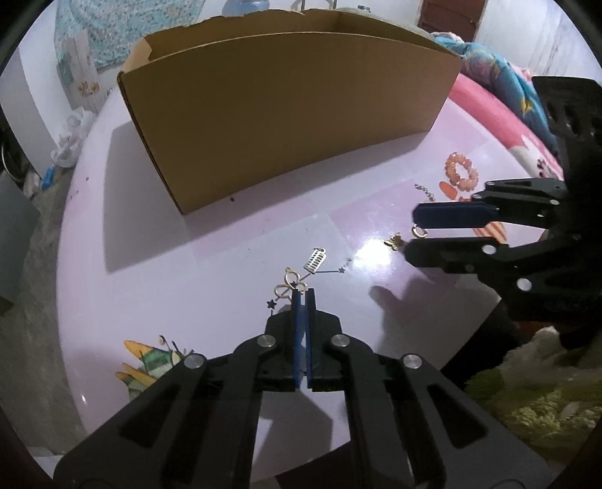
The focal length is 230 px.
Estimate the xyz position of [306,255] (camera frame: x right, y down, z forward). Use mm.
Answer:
(3, 10, 145)

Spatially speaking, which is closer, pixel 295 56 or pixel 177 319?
pixel 295 56

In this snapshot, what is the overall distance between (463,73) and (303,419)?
2.595 ft

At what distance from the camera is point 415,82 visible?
0.153 m

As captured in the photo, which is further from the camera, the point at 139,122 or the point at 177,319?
the point at 177,319

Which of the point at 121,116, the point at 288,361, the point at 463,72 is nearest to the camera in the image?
the point at 288,361

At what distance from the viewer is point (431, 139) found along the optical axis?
0.229 m

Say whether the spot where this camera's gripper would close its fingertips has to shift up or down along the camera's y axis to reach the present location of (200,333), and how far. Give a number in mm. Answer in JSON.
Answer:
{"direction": "down", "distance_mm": 19}

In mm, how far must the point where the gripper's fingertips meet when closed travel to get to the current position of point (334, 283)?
23

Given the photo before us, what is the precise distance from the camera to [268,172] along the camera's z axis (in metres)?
0.168

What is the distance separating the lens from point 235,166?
0.145 meters

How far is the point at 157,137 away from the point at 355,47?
0.125 meters

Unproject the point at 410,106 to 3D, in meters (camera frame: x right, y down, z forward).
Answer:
(0.106, -0.130, 0.181)

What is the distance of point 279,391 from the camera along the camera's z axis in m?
0.067

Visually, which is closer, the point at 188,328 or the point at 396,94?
the point at 188,328

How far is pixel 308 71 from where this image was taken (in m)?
0.108

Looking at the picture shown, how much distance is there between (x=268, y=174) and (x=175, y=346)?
13.5 centimetres

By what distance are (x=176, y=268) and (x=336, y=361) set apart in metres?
0.114

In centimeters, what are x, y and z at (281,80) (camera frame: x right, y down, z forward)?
(-1.1, -8.8, 10.7)

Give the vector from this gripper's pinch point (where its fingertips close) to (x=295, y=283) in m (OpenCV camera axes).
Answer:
(-0.003, -0.009, 0.006)

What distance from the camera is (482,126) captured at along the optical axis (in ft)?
0.834

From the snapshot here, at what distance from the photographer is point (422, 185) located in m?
0.186

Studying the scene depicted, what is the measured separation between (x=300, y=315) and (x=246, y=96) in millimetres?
114

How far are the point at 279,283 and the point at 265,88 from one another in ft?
0.369

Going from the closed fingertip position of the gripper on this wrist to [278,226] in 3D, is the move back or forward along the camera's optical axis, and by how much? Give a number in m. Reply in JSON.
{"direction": "forward", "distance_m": 0.024}

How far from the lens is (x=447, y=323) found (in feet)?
0.422

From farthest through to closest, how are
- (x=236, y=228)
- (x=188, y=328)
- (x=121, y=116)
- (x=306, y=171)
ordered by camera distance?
(x=121, y=116) → (x=306, y=171) → (x=236, y=228) → (x=188, y=328)
